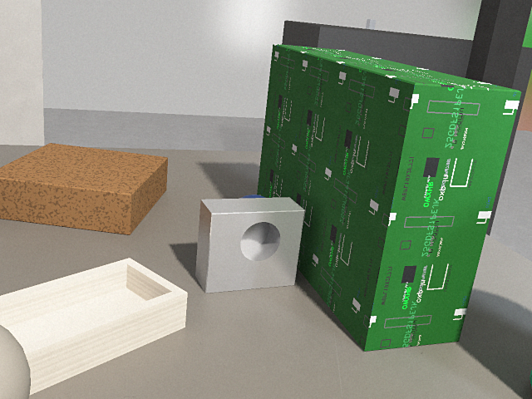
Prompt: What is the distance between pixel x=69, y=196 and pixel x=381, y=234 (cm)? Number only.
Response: 24

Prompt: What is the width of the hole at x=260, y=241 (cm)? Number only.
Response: 3

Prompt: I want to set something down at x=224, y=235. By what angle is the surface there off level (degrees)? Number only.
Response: 90

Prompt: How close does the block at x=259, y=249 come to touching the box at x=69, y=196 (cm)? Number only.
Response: 8

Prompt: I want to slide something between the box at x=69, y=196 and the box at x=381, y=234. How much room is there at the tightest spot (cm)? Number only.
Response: 9

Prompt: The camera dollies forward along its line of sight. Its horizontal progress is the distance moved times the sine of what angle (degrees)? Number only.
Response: 71

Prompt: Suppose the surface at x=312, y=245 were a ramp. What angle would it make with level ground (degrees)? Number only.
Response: 90

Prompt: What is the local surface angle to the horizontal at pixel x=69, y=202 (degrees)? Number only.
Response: 90

